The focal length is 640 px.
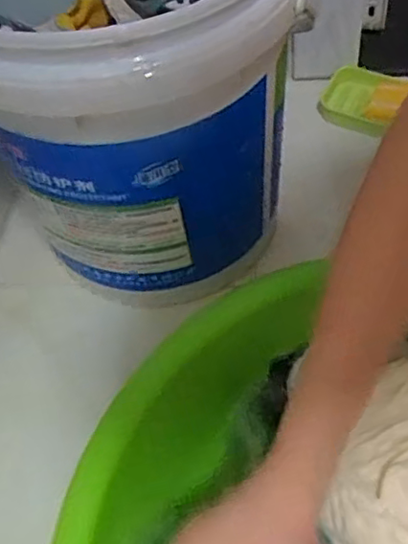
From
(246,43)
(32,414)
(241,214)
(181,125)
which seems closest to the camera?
(246,43)

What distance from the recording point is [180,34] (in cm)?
37.4

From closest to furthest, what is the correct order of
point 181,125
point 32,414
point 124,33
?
point 124,33, point 181,125, point 32,414

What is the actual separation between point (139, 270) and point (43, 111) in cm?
22.9

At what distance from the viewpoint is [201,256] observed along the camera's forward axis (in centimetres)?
61.2

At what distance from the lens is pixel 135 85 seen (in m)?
0.39

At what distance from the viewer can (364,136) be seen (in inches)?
30.01

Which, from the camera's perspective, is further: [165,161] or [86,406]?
[86,406]

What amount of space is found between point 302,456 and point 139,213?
0.23 meters

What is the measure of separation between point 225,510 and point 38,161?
27.3cm

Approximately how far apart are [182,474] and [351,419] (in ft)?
0.61

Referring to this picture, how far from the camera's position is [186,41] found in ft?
1.25

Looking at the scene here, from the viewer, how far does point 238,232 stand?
0.61 metres

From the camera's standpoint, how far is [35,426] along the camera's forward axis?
0.67 m

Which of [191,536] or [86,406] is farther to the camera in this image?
[86,406]

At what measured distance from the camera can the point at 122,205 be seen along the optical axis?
515 mm

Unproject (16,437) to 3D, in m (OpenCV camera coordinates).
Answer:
(-0.181, 0.158, 0.660)

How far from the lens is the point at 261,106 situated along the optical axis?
1.631 feet

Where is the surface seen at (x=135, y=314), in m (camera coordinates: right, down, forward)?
(-0.072, 0.043, 0.698)

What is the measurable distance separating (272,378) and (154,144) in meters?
0.23

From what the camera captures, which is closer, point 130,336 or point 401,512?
point 401,512

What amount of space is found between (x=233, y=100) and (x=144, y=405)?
22.9 centimetres

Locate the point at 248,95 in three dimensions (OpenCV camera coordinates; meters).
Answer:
(0.033, -0.133, 0.468)
